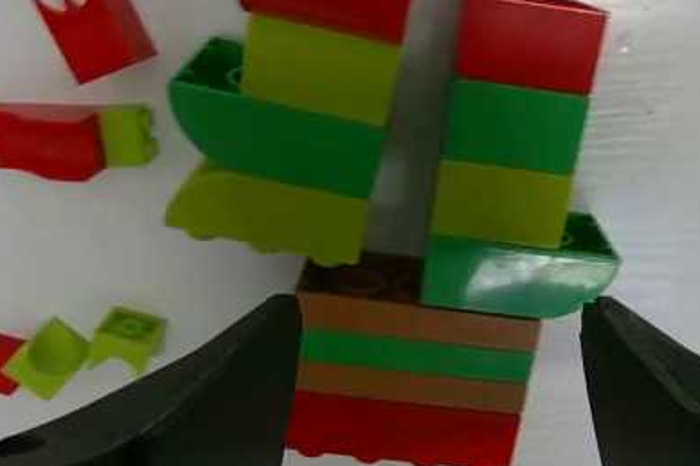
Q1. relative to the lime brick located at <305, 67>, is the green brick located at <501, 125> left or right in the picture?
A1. Right.

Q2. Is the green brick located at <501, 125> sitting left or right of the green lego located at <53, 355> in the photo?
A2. Right.

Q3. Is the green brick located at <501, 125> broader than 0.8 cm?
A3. Yep.

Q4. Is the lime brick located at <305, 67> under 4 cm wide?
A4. Yep.

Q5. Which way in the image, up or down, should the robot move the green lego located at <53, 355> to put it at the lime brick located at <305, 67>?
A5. Up.

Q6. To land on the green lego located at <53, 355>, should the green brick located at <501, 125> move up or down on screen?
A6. Down.

